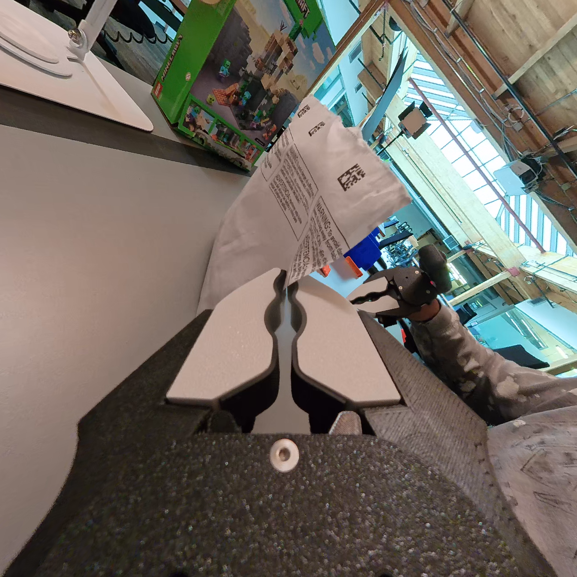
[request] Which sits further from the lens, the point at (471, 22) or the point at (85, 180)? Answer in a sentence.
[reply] Measured from the camera, the farther of the point at (85, 180) and the point at (471, 22) is the point at (471, 22).
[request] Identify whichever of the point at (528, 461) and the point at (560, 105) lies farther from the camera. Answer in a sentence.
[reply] In this photo, of the point at (528, 461) and the point at (560, 105), the more distant one is the point at (560, 105).
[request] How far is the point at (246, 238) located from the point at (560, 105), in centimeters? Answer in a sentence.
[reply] In the real scene, the point at (246, 238) and the point at (560, 105) are separated by 556 cm, point to point.
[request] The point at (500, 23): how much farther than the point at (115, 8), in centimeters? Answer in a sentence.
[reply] Taking the point at (115, 8) as the reference, the point at (500, 23) is farther away by 173 cm.
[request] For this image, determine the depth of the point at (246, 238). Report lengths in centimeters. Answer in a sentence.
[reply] Judging by eye, the point at (246, 238) is 17 cm from the camera.
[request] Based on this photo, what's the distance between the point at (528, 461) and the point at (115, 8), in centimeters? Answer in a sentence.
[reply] The point at (528, 461) and the point at (115, 8) sit about 280 cm from each other.
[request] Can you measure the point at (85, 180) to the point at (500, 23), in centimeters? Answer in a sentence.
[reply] A string stretched from the point at (85, 180) to the point at (500, 23) would measure 564 cm.
